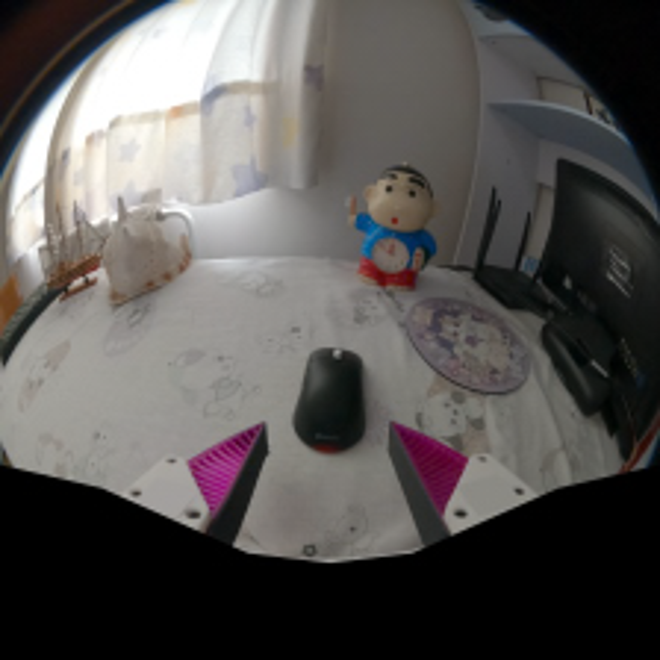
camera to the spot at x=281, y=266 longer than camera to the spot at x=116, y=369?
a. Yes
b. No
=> a. Yes
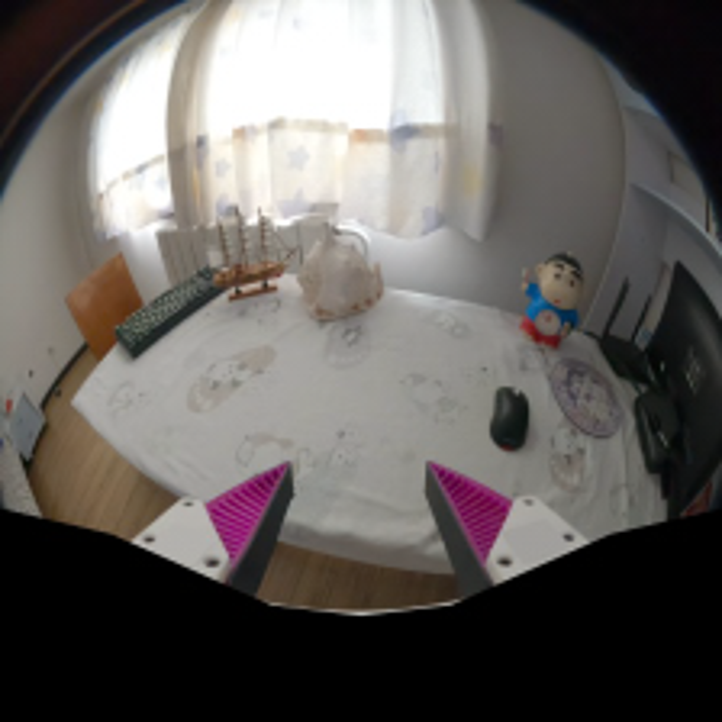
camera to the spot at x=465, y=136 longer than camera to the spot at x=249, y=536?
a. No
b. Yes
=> b. Yes
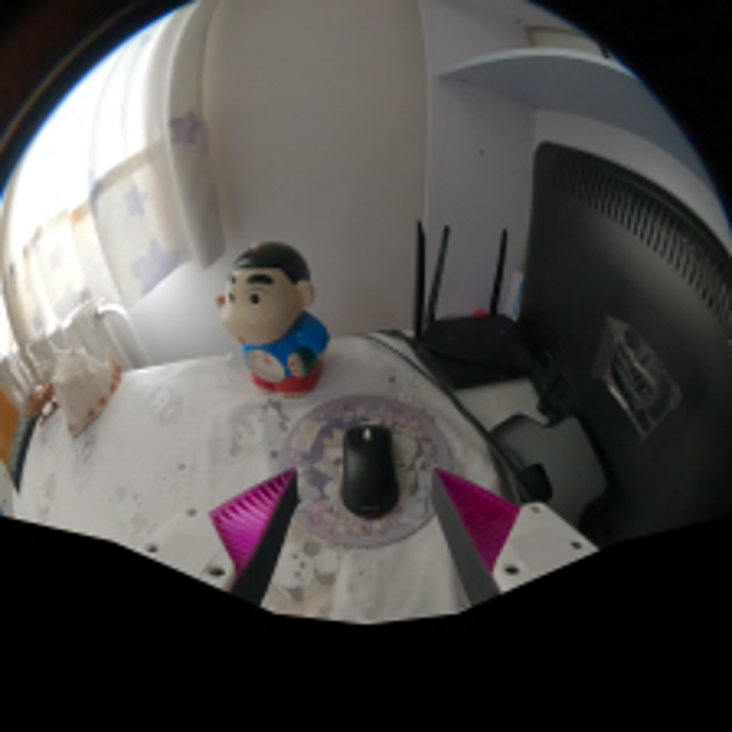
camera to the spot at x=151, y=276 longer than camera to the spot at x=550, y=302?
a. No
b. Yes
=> b. Yes
